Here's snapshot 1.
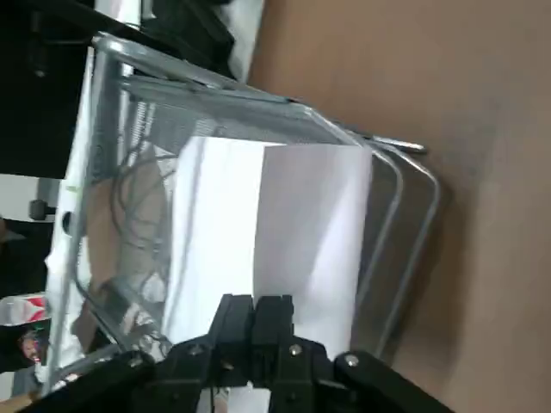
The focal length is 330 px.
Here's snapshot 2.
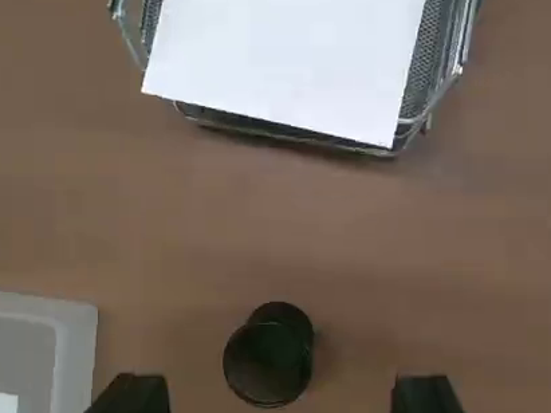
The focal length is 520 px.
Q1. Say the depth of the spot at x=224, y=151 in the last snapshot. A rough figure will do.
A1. 60 cm

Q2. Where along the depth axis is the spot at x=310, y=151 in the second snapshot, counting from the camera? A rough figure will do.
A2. 59 cm

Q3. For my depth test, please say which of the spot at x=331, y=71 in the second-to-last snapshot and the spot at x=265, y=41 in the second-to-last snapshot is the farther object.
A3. the spot at x=265, y=41 in the second-to-last snapshot

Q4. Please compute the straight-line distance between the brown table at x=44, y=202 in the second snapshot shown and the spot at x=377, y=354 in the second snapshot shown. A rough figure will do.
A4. 43 cm

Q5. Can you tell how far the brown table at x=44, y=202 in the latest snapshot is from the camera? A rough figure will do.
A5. 64 cm

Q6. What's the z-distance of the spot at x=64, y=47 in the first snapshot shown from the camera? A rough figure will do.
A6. 56 cm

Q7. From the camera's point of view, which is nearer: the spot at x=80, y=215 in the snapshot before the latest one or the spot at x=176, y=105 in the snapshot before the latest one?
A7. the spot at x=80, y=215 in the snapshot before the latest one

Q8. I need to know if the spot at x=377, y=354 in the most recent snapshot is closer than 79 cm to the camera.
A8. yes

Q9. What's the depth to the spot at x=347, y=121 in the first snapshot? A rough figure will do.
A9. 40 cm

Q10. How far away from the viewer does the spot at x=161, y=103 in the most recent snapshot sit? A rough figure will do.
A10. 61 cm

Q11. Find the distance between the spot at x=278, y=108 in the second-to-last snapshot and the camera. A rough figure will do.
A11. 23 cm

